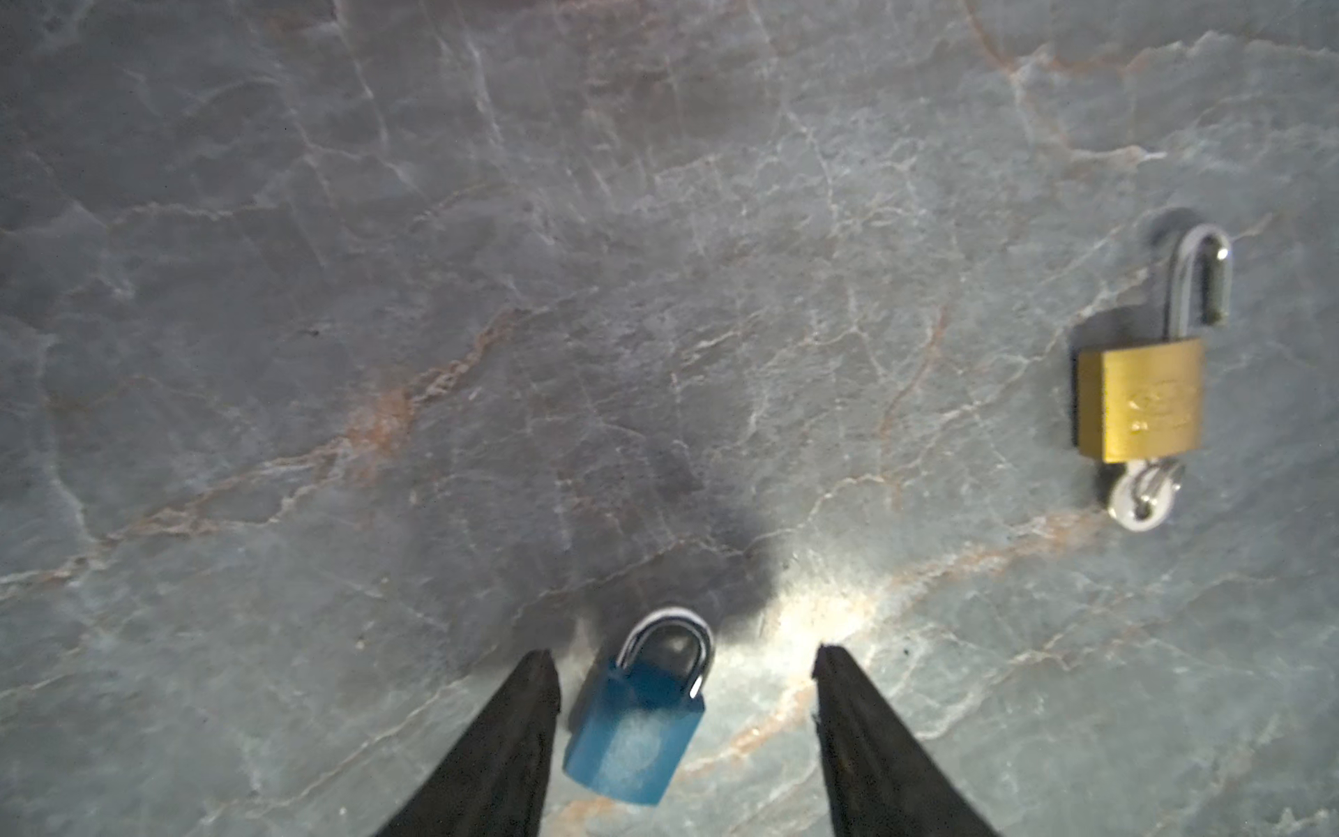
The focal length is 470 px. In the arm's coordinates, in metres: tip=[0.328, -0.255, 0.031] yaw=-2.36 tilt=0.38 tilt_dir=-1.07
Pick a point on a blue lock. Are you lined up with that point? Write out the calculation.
Blue lock: at (630, 731)
Going straight down, the gripper lands at: (666, 635)
Offset right in the picture ≈ -0.008 m
Offset up in the picture ≈ -0.016 m
Picture right, in the arm's axes = (cos(yaw), sin(yaw)) = (cos(-2.36), sin(-2.36)) = (-0.710, -0.704)
Picture up, in the arm's axes = (-sin(yaw), cos(yaw)) = (0.704, -0.710)
Move = offset right × picture right + offset up × picture up = -0.008 × (-0.710, -0.704) + (-0.016) × (0.704, -0.710) = (-0.006, 0.017) m
Target = tip + move = (0.328, -0.255) + (-0.006, 0.017) = (0.322, -0.238) m
Length of the move = √((-0.006)² + 0.017²) = 0.018 m
Lined up (within 0.02 m)? 0.018 < 0.02, so yes
